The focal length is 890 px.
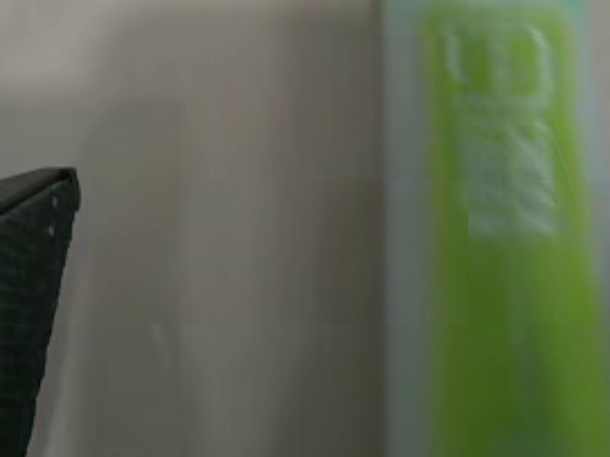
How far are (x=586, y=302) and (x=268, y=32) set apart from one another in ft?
0.191

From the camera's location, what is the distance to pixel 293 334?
103 millimetres

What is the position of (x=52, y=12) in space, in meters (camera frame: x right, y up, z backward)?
(-0.035, 0.030, -0.121)

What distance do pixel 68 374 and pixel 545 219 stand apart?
5.5 cm

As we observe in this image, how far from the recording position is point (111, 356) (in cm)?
10.3

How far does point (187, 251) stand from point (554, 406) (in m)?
0.047

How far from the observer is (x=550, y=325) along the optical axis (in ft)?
0.276

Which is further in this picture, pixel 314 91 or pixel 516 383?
pixel 314 91

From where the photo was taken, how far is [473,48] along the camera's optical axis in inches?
3.73

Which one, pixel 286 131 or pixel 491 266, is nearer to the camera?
pixel 491 266

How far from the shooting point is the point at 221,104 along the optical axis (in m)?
0.116

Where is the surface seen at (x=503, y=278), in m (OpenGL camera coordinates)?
(0.019, -0.005, -0.086)

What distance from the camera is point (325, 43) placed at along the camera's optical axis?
11.9 cm

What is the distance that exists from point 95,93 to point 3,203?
1.45 inches

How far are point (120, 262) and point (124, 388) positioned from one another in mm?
15

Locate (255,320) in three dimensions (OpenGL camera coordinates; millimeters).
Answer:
(-6, -11, -104)

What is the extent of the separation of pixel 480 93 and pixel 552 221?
16mm

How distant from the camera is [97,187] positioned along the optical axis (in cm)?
11.2

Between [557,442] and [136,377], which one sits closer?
[557,442]

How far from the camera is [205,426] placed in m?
0.100

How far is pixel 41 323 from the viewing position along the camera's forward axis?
0.090 m
